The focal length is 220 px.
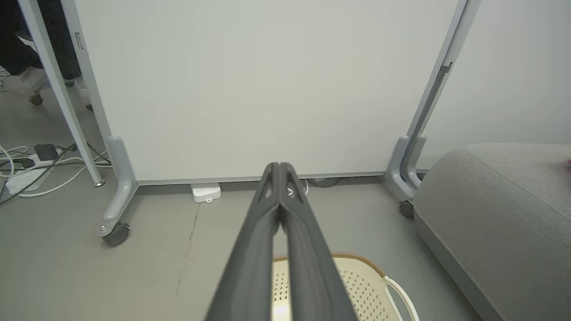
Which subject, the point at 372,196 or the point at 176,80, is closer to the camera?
the point at 176,80

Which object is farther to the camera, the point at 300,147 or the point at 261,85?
the point at 300,147

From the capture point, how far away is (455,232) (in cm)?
50.7

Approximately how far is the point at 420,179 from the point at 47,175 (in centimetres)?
150.5

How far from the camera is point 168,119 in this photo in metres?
0.620

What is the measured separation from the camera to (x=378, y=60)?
62.9 centimetres

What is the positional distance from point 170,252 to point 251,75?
0.531 metres

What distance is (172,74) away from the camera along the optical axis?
560mm

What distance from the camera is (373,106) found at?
707mm

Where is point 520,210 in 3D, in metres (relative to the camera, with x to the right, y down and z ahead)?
(0.444, 0.107, 0.385)

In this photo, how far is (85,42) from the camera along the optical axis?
0.490 metres

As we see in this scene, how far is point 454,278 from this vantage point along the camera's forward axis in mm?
521

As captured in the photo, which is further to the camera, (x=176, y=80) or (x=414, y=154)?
(x=414, y=154)

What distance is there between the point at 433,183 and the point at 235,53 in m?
0.631

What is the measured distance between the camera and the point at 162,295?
0.495 metres

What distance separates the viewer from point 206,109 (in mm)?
622

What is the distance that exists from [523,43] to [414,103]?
412mm

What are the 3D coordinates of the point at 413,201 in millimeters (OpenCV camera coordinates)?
(399, 147, 663)

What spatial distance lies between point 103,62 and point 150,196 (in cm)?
44.8

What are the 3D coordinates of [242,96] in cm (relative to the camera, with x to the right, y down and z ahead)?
(-11.5, -16.2, 62.0)

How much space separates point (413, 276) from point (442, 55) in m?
0.657
